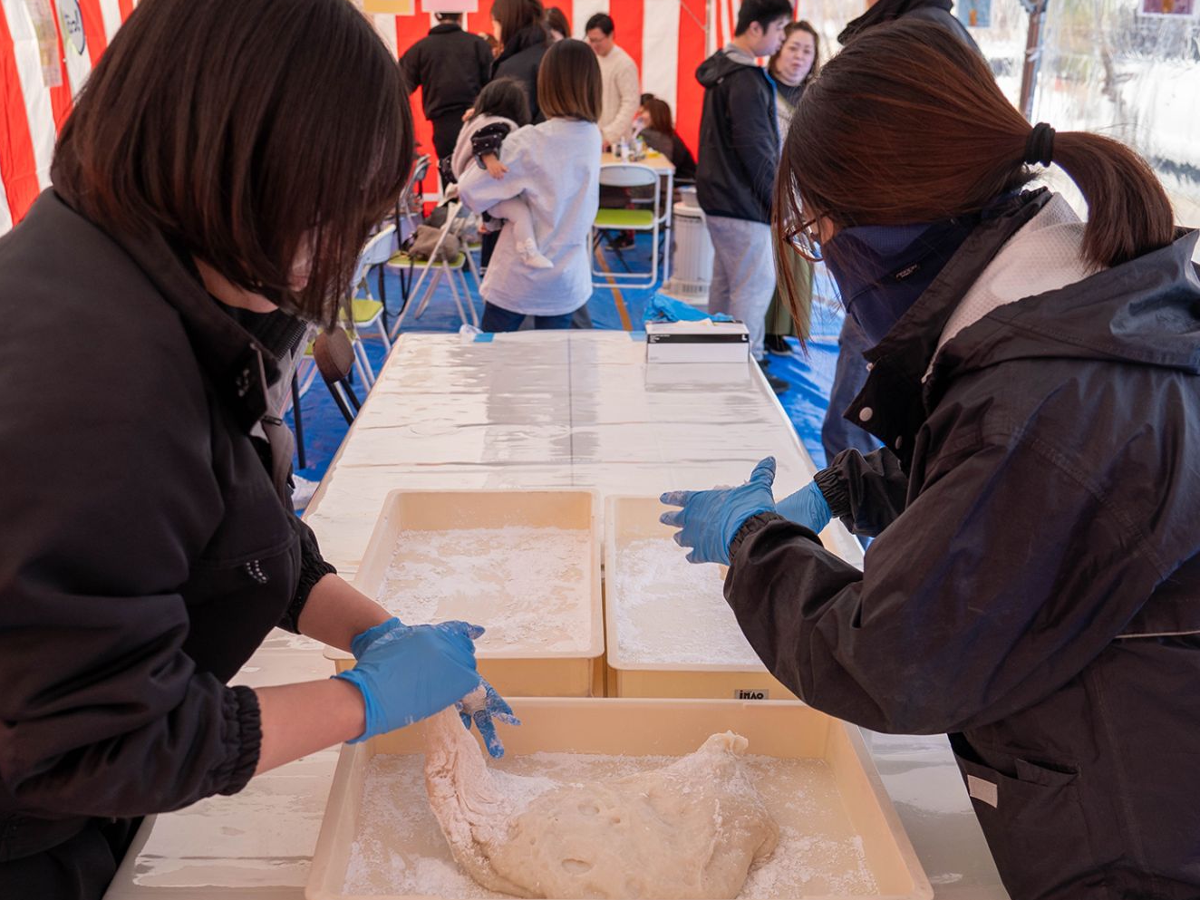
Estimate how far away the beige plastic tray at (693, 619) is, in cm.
147.9
